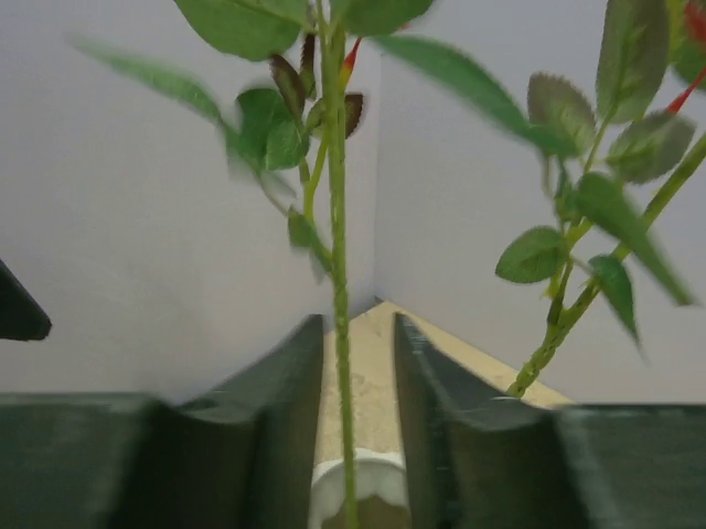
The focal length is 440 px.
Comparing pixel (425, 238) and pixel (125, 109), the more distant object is pixel (425, 238).
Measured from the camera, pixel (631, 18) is 0.105 meters away.
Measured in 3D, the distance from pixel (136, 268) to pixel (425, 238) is 0.391 meters.
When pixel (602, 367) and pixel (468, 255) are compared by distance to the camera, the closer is pixel (602, 367).
